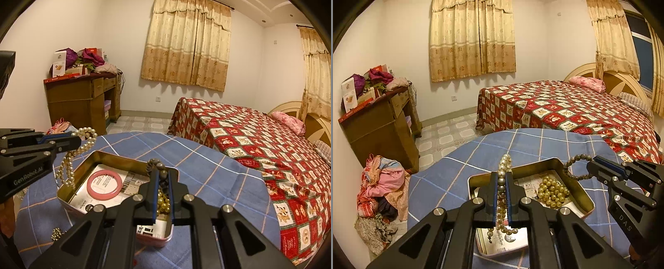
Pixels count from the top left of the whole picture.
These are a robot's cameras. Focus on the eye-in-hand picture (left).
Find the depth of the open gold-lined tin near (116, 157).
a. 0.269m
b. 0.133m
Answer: a
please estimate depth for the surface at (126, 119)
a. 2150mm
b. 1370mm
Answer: a
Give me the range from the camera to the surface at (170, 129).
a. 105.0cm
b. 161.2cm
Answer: b
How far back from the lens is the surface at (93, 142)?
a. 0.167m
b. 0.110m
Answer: a
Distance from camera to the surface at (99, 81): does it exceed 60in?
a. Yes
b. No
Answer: b
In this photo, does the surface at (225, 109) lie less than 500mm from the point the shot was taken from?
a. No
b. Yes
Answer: a
